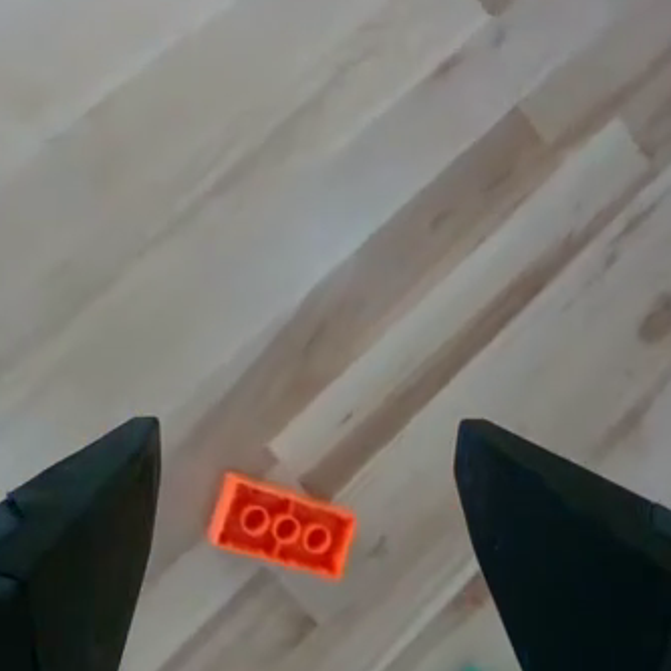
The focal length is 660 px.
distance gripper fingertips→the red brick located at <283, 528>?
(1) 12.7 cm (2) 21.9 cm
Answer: 2
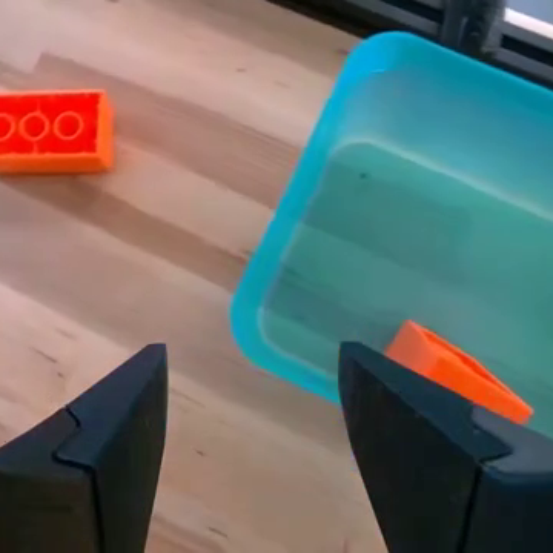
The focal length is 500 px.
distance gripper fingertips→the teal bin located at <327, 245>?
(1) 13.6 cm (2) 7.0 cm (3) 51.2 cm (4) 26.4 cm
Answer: 1
